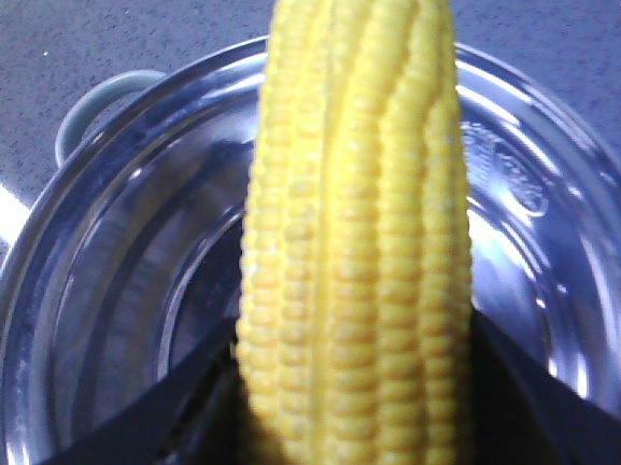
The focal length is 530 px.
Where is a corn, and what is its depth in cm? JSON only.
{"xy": [352, 328], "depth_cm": 7.8}
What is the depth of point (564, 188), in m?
0.187
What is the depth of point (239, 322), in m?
0.090
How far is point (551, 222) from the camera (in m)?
0.199
